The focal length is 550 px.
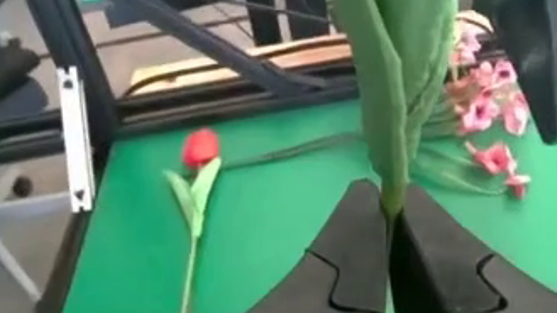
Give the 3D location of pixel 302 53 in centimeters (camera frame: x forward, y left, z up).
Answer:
(74.1, -3.4, 14.2)

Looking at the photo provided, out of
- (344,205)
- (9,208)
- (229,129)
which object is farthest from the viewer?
(9,208)

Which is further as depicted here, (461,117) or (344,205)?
(461,117)

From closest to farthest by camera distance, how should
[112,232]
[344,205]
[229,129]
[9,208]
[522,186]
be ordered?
[344,205]
[522,186]
[112,232]
[229,129]
[9,208]

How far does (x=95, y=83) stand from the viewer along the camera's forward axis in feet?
2.045

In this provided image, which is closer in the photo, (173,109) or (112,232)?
(112,232)

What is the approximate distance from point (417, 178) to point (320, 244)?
469 millimetres

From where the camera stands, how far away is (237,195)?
0.560 meters

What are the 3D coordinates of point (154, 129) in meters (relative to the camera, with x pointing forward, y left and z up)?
(0.671, 0.146, 0.034)

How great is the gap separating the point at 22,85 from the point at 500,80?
1344 mm

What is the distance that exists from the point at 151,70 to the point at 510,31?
0.613 m

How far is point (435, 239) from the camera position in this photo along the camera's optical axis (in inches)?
3.05

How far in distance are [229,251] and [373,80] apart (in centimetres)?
43.0

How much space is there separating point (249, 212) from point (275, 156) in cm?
8.2

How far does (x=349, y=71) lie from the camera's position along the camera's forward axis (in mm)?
681

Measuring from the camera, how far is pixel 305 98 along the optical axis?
0.650 m

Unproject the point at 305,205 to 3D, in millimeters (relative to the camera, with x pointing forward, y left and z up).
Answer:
(530, -28, -46)

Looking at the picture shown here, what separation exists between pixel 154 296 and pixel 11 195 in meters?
1.628

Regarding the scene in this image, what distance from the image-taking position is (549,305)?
0.059 m

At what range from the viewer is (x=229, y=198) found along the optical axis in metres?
0.558

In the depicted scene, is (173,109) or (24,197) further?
(24,197)

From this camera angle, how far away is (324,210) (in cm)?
51.9

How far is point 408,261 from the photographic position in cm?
8.1
